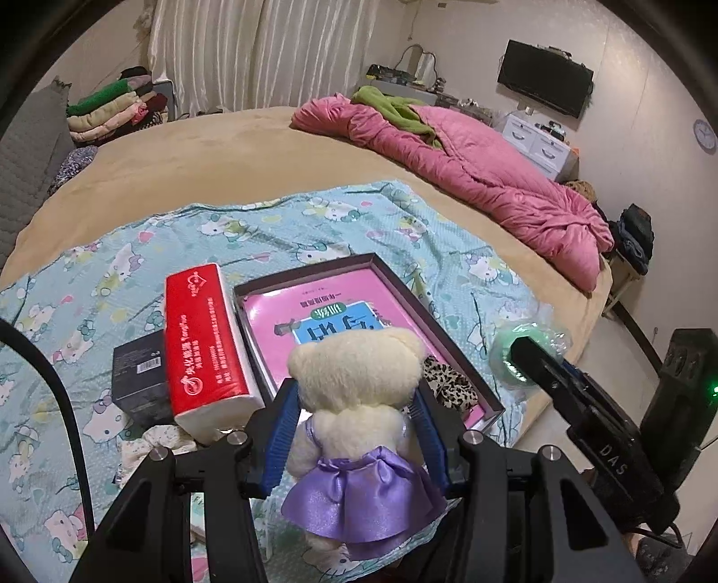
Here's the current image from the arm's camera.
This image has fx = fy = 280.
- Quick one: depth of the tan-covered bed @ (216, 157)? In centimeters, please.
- 67.2 centimeters
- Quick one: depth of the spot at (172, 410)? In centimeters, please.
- 17.4 centimeters
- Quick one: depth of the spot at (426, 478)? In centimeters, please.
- 8.7 centimeters
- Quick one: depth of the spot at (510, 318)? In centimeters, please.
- 42.3 centimeters
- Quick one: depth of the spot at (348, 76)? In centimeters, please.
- 220.3 centimeters
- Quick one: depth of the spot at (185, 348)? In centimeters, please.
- 20.9 centimeters
